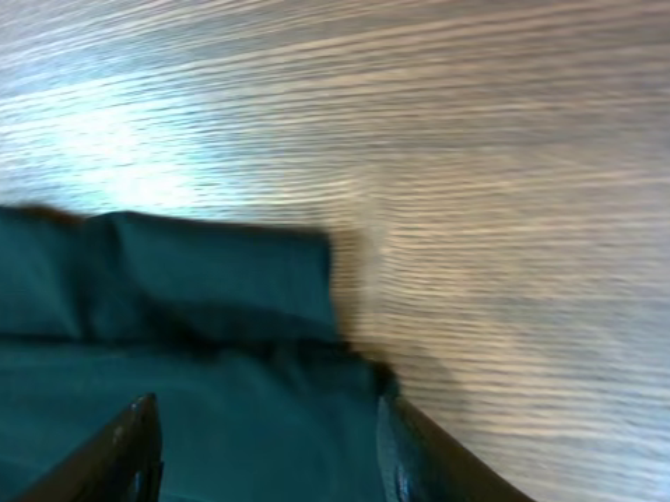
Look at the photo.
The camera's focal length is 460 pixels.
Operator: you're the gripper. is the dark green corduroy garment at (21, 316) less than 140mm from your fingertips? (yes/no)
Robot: No
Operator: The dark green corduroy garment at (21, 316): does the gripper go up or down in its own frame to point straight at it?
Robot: Down
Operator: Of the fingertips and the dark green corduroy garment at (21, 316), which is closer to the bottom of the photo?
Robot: The fingertips
